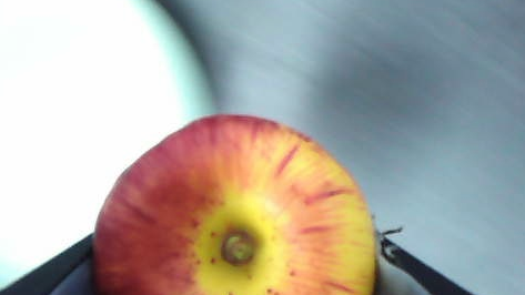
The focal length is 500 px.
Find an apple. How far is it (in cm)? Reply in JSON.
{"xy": [235, 243], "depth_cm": 11.0}
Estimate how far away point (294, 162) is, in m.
0.116
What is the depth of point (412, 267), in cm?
11.3
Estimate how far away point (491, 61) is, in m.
0.245
